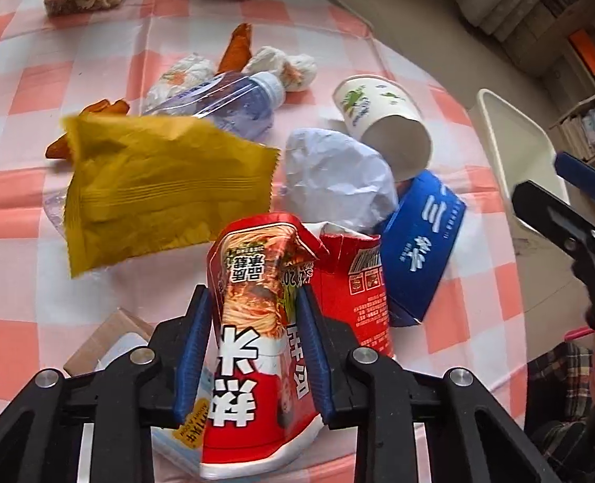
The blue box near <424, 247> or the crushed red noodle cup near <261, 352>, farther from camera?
The blue box.
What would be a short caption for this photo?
Gripper over a table of litter
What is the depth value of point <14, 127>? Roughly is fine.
17 cm.
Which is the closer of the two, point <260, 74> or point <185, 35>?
Point <260, 74>.
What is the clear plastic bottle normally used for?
It is normally used to hold a drink such as water.
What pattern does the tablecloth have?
It has a checked pattern in pinkish-orange and white.
